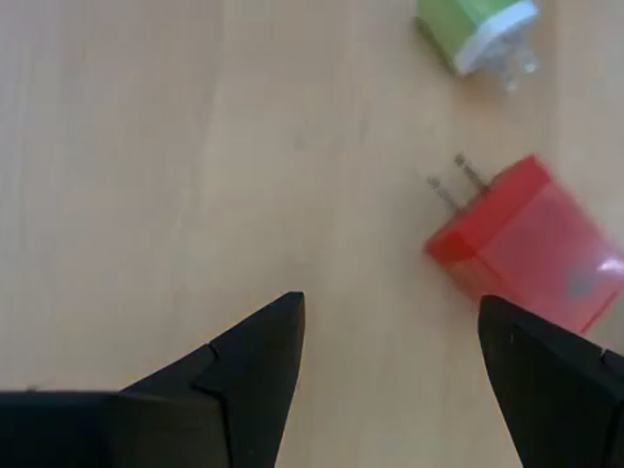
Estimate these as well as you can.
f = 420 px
### Suppose the arm on whichever side of the frame is closer handles the red plug block seen at 521,248. Is that the left-side arm?
no

### Measuring sideways from the red plug block seen at 521,248, which edge of the frame, left or right, could a ruler reach in the shortest distance?
right

### To remove the green plug block seen at 475,27 from the shot by discarding one half, left or right, which half goes?
right

### Scrolling through this picture from its upper end, which of the green plug block seen at 475,27 or the red plug block seen at 521,248 do you come across first?
the green plug block

